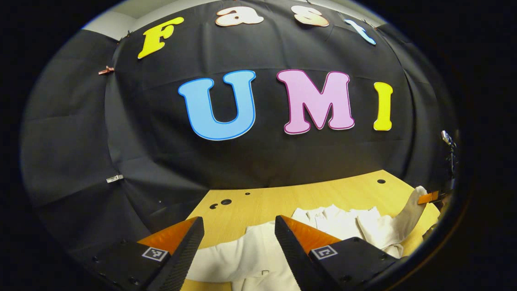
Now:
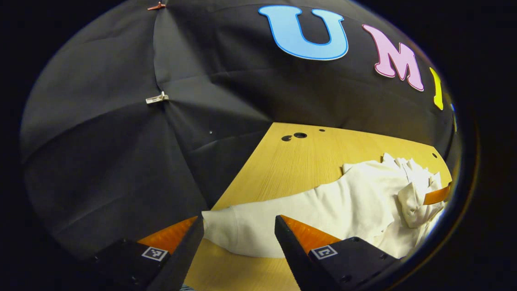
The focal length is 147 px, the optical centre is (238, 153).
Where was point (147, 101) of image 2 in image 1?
[107, 180]
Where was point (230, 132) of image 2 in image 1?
[174, 201]
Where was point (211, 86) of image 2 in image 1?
[154, 165]
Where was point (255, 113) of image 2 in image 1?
[192, 184]
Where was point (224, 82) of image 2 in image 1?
[162, 162]
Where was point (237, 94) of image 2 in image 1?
[174, 171]
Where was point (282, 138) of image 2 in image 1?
[210, 207]
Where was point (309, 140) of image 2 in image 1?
[231, 206]
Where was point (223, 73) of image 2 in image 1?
[160, 155]
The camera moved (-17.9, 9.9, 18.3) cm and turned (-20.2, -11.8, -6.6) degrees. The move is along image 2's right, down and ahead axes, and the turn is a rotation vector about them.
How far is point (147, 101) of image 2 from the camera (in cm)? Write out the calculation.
In image 1: (107, 180)
Lens distortion: too large to triangulate
Depth by eye ≈ 45.2 cm
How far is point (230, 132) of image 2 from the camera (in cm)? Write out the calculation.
In image 1: (174, 201)
Lens distortion: too large to triangulate
Depth by eye ≈ 68.9 cm
